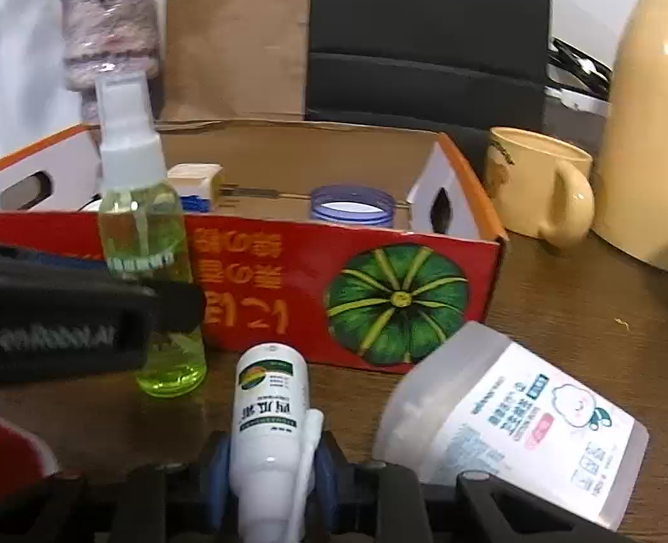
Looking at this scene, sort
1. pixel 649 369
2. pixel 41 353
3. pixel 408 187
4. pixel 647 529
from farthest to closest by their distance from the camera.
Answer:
pixel 408 187 > pixel 649 369 > pixel 647 529 > pixel 41 353

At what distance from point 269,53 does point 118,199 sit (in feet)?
1.436

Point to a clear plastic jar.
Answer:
[513,427]

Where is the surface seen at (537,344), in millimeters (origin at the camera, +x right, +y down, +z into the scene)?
(115, 37, 247)

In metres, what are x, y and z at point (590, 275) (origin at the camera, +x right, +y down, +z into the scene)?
(0.200, -0.002, 0.332)

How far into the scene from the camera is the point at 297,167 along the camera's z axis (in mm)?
402

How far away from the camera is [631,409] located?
0.203 metres

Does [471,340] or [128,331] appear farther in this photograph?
[471,340]

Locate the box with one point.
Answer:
(258, 293)

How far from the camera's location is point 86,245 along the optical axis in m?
0.193

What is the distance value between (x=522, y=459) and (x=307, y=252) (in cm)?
11.0

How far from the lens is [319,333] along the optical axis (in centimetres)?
20.6

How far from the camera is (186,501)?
0.081 m

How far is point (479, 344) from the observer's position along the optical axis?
16.4 centimetres

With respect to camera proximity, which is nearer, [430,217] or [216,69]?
[430,217]

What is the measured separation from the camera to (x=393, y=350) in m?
0.207

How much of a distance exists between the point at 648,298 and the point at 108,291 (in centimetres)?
36.9

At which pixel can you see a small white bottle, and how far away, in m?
[267,427], 0.124 m

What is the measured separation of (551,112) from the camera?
1.488ft

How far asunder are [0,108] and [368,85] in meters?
0.685

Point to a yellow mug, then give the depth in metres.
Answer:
(538,184), 0.362 metres
